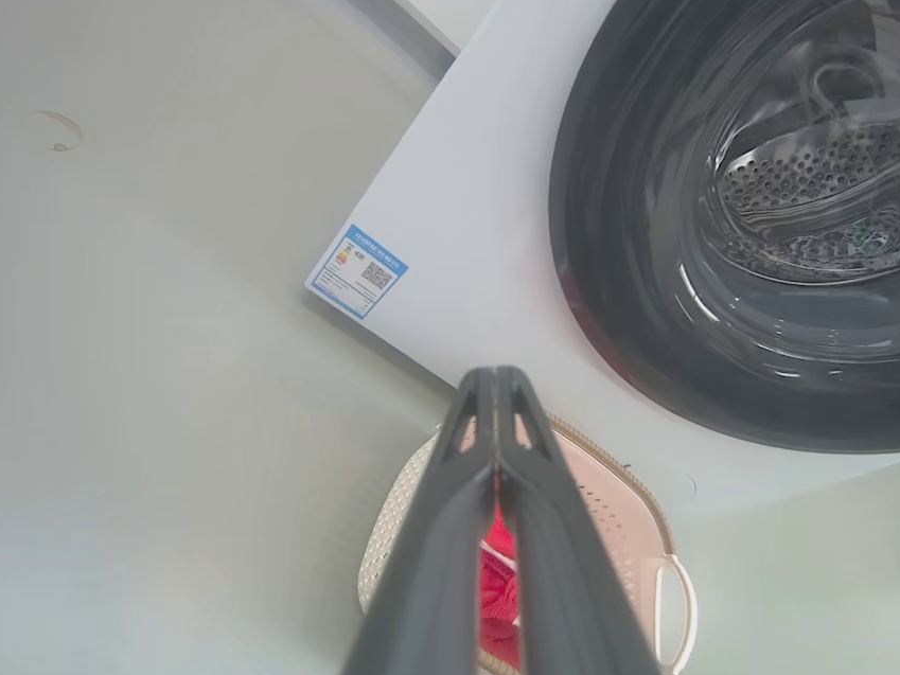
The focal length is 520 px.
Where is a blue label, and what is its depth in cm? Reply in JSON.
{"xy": [356, 269], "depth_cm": 54.4}
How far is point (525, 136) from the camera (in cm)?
40.0
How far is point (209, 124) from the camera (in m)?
0.653
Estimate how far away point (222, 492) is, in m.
0.454
